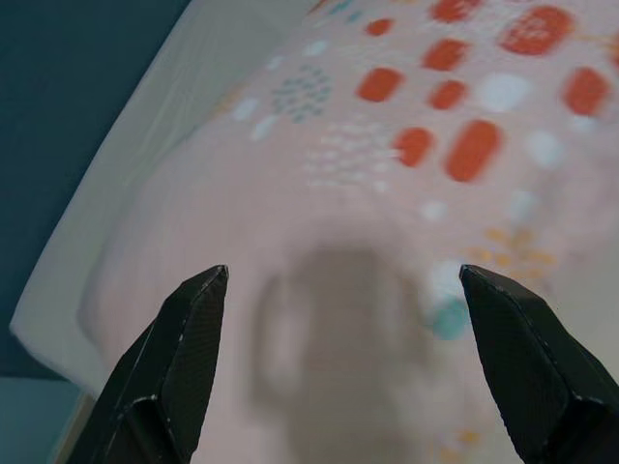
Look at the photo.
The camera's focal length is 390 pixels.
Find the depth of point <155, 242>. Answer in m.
0.301 m.

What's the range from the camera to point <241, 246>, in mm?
263 mm.

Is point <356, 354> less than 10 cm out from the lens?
No.

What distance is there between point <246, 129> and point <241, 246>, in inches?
4.5 in.

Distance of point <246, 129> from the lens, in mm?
327 mm.

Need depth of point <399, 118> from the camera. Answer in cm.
26.6 cm.

